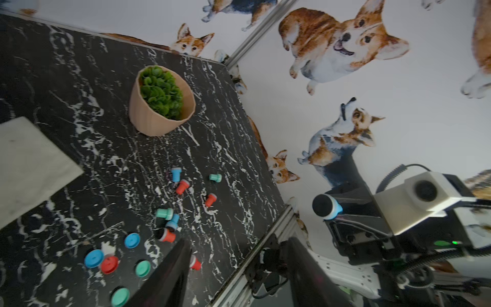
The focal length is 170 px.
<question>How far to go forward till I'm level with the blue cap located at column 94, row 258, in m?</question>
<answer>Roughly 0.130 metres.</answer>
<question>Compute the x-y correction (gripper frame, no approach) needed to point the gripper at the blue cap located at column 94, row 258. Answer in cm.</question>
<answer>Left: 26.1 centimetres / down: 21.5 centimetres.</answer>
